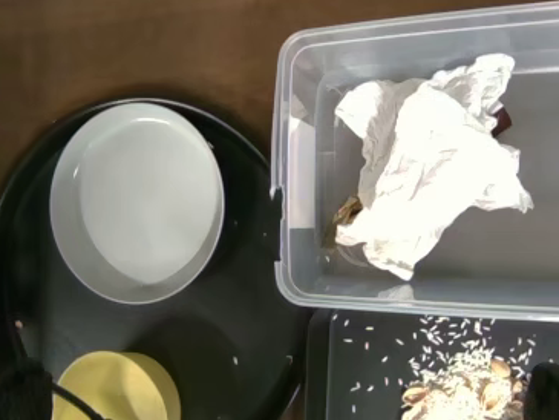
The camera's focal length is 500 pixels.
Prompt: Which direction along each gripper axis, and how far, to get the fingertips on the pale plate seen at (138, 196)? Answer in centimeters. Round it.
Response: left: 14, then down: 12, then forward: 37

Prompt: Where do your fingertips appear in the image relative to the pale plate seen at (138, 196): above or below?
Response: Below.

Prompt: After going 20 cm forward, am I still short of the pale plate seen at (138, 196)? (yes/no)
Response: Yes.

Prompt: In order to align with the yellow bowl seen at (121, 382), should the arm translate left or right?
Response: left

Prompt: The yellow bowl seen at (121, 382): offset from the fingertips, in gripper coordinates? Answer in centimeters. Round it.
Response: left: 16, then down: 28, then forward: 29

